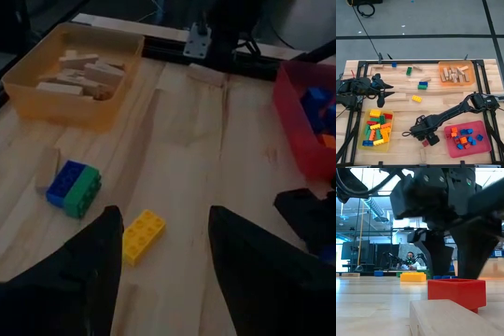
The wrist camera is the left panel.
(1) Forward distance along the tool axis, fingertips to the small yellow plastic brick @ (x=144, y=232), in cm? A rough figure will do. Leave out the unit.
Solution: 21
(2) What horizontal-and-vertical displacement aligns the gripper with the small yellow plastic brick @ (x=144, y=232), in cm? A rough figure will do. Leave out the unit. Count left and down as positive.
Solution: (1, 14)
